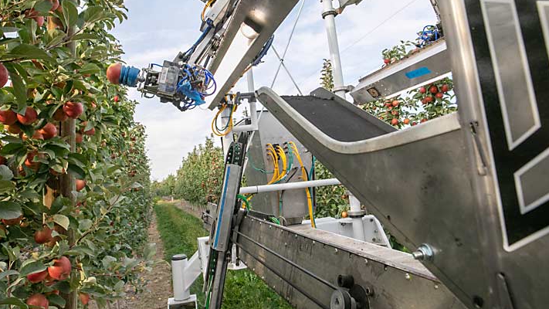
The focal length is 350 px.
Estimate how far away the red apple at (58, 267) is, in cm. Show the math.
Opposite edges: (60, 257), (60, 280)
Real size ≈ 8.8 cm
Apparent size = 280 - 257 = 23 px
Depth = focal length × real size / apparent size = 350 × 8.8 / 23 = 133.9 cm
